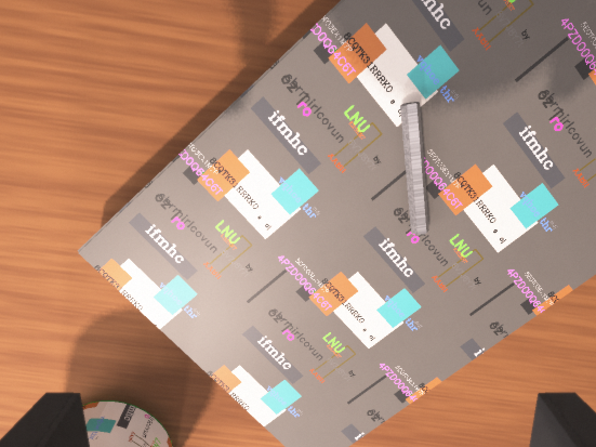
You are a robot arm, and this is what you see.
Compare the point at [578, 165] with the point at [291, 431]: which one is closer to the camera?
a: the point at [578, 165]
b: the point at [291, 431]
a
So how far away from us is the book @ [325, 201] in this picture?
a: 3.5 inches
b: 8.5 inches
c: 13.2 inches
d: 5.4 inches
b
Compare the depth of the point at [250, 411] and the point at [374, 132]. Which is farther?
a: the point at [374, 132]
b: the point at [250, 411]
b
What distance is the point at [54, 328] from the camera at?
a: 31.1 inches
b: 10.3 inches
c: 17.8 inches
b
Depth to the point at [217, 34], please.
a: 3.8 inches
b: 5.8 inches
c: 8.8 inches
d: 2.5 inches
c
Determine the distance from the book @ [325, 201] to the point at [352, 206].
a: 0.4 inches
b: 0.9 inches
a
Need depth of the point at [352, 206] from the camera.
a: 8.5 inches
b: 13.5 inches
a
